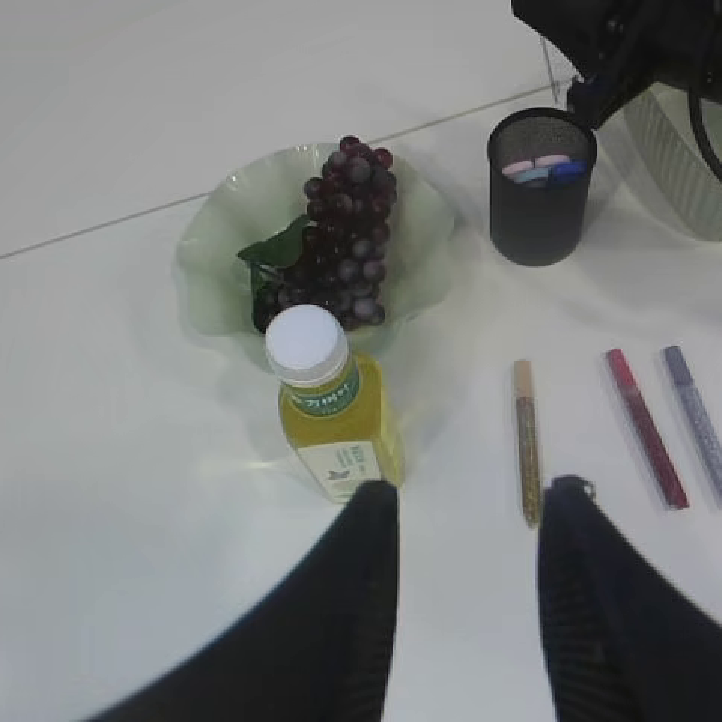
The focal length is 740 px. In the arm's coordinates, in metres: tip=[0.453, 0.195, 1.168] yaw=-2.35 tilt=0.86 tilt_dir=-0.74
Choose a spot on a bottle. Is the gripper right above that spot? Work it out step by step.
Bottle: pixel (336, 412)
Going straight down, the gripper lands at: (482, 685)
Error right in the image ≈ -0.081 m
Error up in the image ≈ 0.128 m
Image right, in the arm's axes = (cos(yaw), sin(yaw)) = (cos(-2.35), sin(-2.35)) = (-0.703, -0.711)
Image up, in the arm's axes = (-sin(yaw), cos(yaw)) = (0.711, -0.703)
Move = error right × image right + error up × image up = -0.081 × (-0.703, -0.711) + 0.128 × (0.711, -0.703) = (0.148, -0.032) m
New position = tip + move = (0.453, 0.195) + (0.148, -0.032) = (0.601, 0.163) m
Distance to move = √(0.148² + (-0.032)²) = 0.151 m
Lined up (within 0.02 m)? 0.151 ≥ 0.02, so no
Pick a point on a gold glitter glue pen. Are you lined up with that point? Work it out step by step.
Gold glitter glue pen: pixel (530, 452)
Going straight down, the gripper lands at: (482, 685)
Error right in the image ≈ 0.036 m
Error up in the image ≈ 0.155 m
Image right, in the arm's axes = (cos(yaw), sin(yaw)) = (cos(-2.35), sin(-2.35)) = (-0.703, -0.711)
Image up, in the arm's axes = (-sin(yaw), cos(yaw)) = (0.711, -0.703)
Move = error right × image right + error up × image up = 0.036 × (-0.703, -0.711) + 0.155 × (0.711, -0.703) = (0.085, -0.135) m
New position = tip + move = (0.453, 0.195) + (0.085, -0.135) = (0.538, 0.060) m
Distance to move = √(0.085² + (-0.135)²) = 0.160 m
Lined up (within 0.02 m)? 0.160 ≥ 0.02, so no
